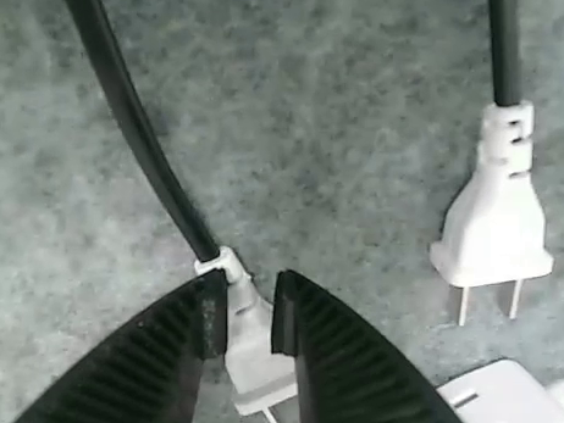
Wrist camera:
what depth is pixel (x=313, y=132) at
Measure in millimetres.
115 millimetres
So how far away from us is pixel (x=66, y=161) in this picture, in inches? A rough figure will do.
4 inches
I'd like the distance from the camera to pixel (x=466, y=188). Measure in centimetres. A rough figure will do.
12 centimetres
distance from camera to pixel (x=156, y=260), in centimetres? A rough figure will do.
12 centimetres
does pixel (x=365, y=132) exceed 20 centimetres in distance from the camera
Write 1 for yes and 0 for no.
0
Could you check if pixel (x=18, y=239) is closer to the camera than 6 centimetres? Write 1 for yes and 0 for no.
0
